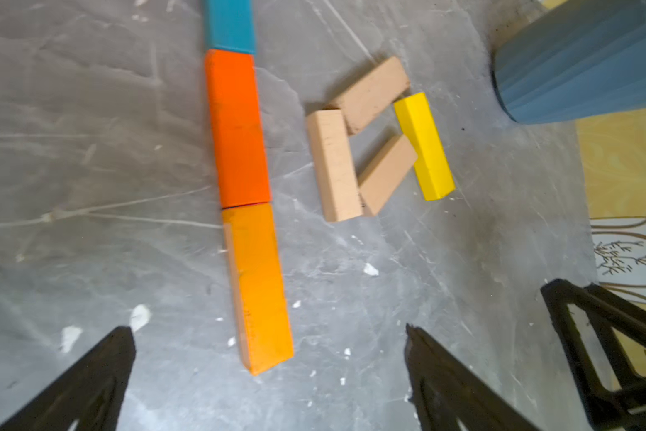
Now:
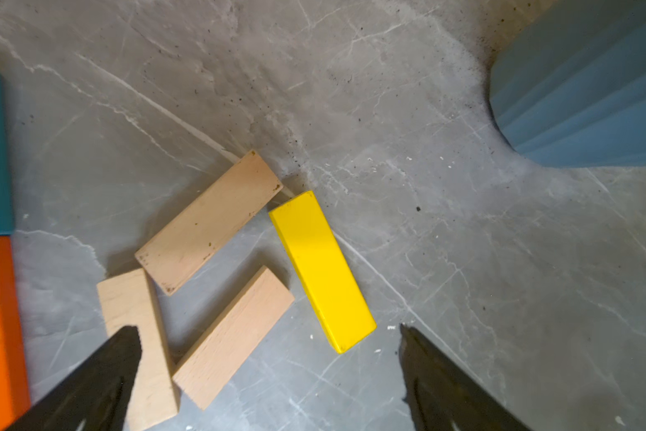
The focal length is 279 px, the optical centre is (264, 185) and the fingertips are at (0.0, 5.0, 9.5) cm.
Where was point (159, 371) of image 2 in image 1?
[352, 182]
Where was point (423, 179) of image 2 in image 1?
[464, 111]
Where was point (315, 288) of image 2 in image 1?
[427, 156]
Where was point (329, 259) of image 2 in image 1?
[434, 141]
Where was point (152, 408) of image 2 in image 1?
[349, 205]
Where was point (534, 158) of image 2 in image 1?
[513, 115]
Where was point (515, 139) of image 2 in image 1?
[508, 99]
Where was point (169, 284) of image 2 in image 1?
[356, 125]
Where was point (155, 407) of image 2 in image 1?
[351, 206]
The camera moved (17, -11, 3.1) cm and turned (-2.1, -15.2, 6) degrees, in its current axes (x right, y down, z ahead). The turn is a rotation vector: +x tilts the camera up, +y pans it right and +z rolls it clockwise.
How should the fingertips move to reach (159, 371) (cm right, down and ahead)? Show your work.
In image 1: (352, 182)
Lens distortion: small
Corrected for the turn = (352, 182) rotated by (2.1, 15.2, -6) degrees = (442, 156)
Parallax in x = 442 - 159 = 283 px
Pixels from centre = 442 - 264 = 178 px
Depth = (focal length * move right - pixels from centre * move ahead) / parallax = (279 * 17 - 178 * 3.1) / 283 = (4743 - 551.8) / 283 = 4191.2 / 283 = 14.8 cm
Right of the camera ~ -5.6 cm
Down from the camera ~ 9.2 cm
Offset = (right, down, depth) - fingertips = (-5.6, 9.2, 14.8) - (0.0, 5.0, 9.5) = (-5.6, 4.2, 5.3) cm
Is that point where the fingertips would close? no
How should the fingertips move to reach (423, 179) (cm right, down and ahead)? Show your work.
In image 1: (464, 111)
Lens distortion: small
Corrected for the turn = (464, 111) rotated by (2.1, 15.2, -6) degrees = (597, 46)
Parallax in x = 597 - 423 = 174 px
Pixels from centre = 597 - 264 = 333 px
Depth = (focal length * move right - pixels from centre * move ahead) / parallax = (279 * 17 - 333 * 3.1) / 174 = (4743 - 1032.3) / 174 = 3710.7 / 174 = 21.3 cm
Right of the camera = (x - centre x) * depth / focal length = (423 - 264) * 21.3 / 279 = 12.1 cm
Down from the camera = (y - centre y) * depth / focal length = (179 - 185) * 21.3 / 279 = -0.5 cm
Offset = (right, down, depth) - fingertips = (12.1, -0.5, 21.3) - (0.0, 5.0, 9.5) = (12.1, -5.5, 11.8) cm
Is that point where the fingertips would close? no
